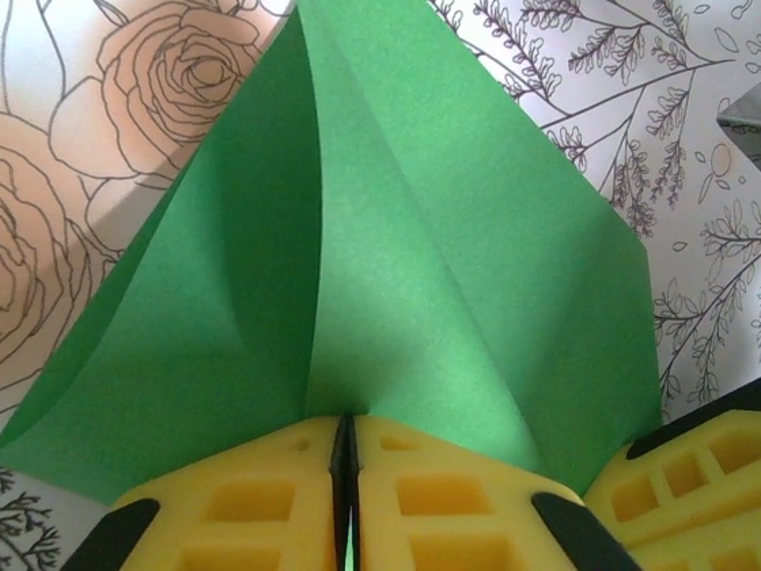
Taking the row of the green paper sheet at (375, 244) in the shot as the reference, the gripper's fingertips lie below it.
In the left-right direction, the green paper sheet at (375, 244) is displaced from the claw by 4 mm to the right.
